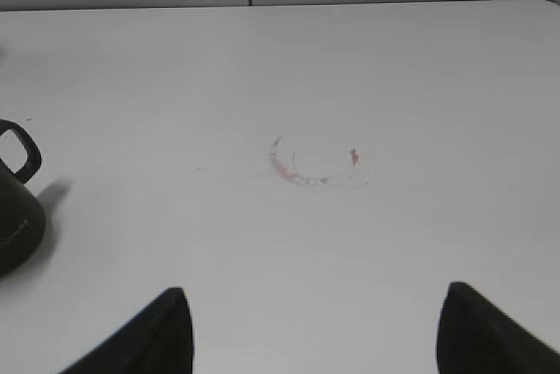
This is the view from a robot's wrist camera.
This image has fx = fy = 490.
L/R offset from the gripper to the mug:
left by 0.217 metres
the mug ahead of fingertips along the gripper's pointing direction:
0.247 metres
